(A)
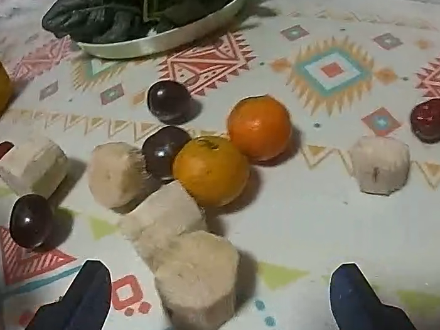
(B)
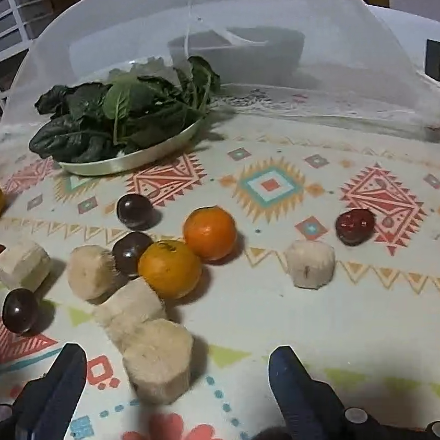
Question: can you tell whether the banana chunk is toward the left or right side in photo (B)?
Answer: Right

